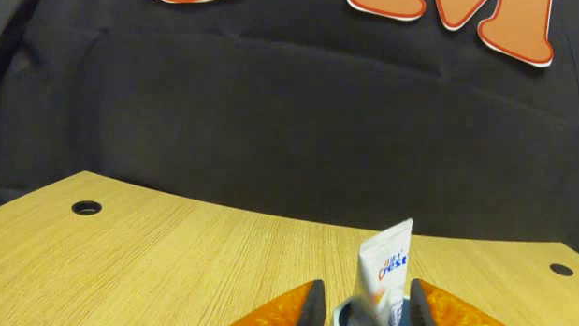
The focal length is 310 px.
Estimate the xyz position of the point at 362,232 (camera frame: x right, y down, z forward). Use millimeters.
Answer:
(125, 140, 502)

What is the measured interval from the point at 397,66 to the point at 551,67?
0.957ft

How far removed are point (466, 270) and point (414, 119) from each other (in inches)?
11.38

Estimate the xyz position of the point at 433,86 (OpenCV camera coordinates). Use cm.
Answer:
(21.7, -13.8, 41.1)

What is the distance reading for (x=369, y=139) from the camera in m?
0.457

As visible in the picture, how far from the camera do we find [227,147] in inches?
19.81

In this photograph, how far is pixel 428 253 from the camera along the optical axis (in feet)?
1.428

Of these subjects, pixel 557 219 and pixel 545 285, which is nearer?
pixel 545 285

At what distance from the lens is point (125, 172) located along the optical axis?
0.557 m

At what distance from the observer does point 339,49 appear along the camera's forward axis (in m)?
0.421

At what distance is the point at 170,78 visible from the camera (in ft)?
1.589

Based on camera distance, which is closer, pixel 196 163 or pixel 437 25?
pixel 437 25

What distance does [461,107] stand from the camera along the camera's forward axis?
16.23 inches

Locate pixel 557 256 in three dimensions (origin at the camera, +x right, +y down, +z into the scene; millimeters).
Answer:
(538, 229, 406)

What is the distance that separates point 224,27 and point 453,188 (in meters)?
0.500

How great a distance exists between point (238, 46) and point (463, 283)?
1.767 ft

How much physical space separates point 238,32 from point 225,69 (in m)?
0.072

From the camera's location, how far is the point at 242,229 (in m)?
0.476

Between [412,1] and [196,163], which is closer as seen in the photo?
[412,1]

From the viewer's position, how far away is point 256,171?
1.666 ft

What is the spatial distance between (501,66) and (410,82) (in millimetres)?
166
